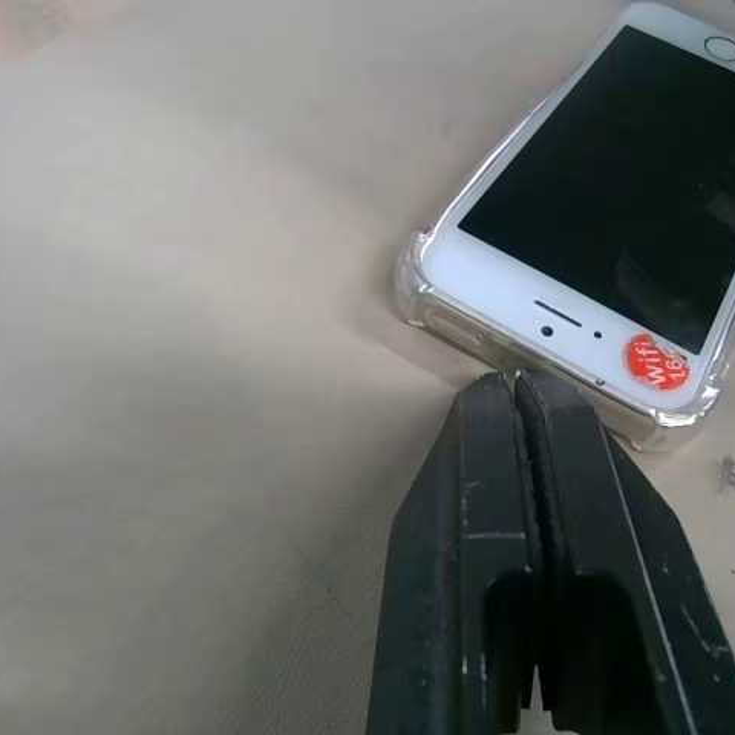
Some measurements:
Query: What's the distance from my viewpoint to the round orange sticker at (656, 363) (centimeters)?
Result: 10.6 cm.
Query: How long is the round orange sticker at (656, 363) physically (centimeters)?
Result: 1.2 cm.
